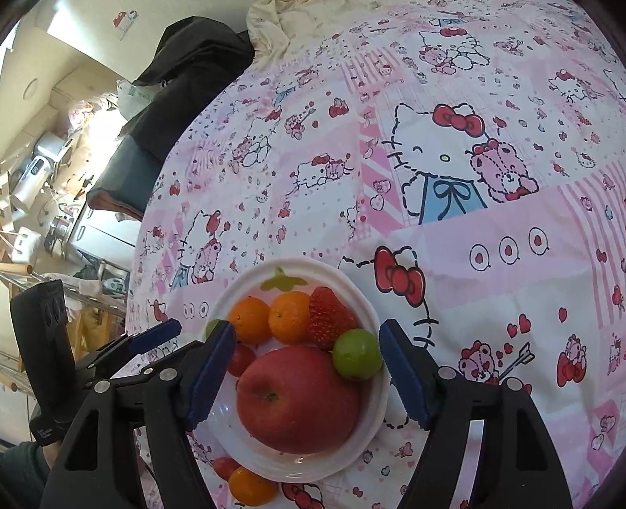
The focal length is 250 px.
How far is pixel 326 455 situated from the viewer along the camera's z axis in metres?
0.142

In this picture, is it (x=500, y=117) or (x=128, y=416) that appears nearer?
(x=128, y=416)

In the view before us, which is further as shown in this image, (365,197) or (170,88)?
(170,88)

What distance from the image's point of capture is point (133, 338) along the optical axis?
18.1cm

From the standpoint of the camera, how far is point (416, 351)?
87 millimetres

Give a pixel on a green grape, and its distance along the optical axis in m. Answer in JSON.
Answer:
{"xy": [356, 353], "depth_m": 0.138}

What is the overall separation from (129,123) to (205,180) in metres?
0.484

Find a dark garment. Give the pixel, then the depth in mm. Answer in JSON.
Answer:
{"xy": [182, 82], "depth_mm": 641}

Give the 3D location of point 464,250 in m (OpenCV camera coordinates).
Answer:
(0.099, -0.003, 0.142)

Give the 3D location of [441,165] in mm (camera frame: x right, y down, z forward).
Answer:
(101, -70, 170)

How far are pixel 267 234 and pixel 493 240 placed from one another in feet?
0.692

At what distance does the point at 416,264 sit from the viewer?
15.7 centimetres

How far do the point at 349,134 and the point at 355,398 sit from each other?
0.250 metres

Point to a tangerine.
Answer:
[252,486]

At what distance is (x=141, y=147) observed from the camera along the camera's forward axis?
0.469m

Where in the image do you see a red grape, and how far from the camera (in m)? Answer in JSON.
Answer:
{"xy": [224, 467], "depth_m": 0.168}

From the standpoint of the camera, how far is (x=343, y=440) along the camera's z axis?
0.446ft

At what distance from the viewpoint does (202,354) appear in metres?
0.084

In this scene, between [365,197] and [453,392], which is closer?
[453,392]

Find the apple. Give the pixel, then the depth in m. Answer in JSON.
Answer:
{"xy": [299, 398], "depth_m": 0.127}

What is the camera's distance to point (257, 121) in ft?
1.295

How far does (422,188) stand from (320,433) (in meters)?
0.182
